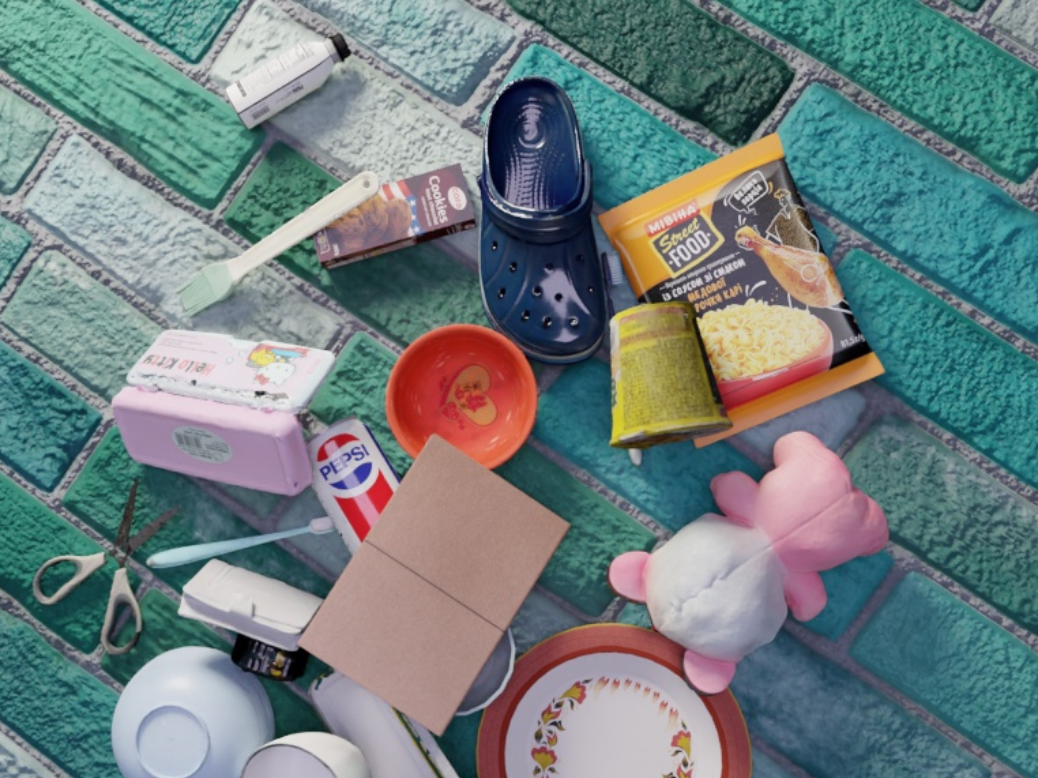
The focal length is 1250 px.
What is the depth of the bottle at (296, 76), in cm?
112.1
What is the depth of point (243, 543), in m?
1.12
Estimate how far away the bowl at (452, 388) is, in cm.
108.6
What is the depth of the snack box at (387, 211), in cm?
110.8
